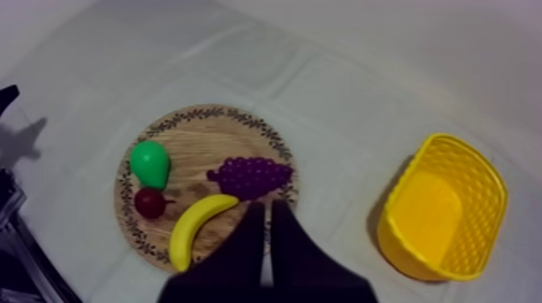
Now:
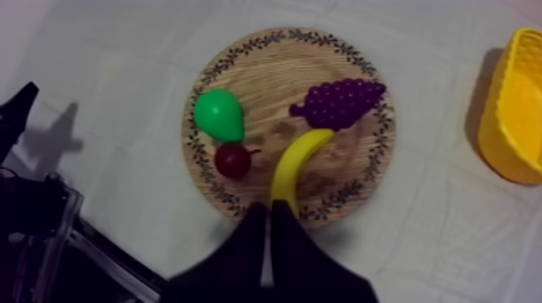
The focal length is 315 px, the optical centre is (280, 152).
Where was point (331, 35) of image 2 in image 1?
[261, 120]
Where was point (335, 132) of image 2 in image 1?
[241, 201]
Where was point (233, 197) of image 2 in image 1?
[142, 233]
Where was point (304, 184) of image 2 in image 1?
[203, 238]
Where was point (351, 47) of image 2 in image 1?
[275, 133]
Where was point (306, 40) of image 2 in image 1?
[239, 120]
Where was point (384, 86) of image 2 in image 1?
[292, 170]
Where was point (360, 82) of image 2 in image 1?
[270, 162]
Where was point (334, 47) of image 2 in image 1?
[261, 130]
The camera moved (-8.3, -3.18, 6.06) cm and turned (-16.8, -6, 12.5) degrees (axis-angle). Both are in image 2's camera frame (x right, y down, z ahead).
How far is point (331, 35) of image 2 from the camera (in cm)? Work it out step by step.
Same point in image 1: (261, 120)
Lens distortion: too large to triangulate
Estimated depth ≈ 45.3 cm
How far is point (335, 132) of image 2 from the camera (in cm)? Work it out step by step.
Same point in image 1: (241, 201)
Lens distortion: small
Corrected for the turn = (241, 201) rotated by (16.8, 6, -12.5) degrees = (276, 112)
Shift in x = 276 − 335 = -59 px
Pixels from centre = 276 − 280 = -4 px
Depth = (focal length × move right − pixels from centre × move ahead) ÷ shift = (315 × (-8.3) − (-4) × 6.06) ÷ (-59) = (-2614.5 − (-24.24)) ÷ (-59) = -2590.26 ÷ (-59) = 43.9 cm
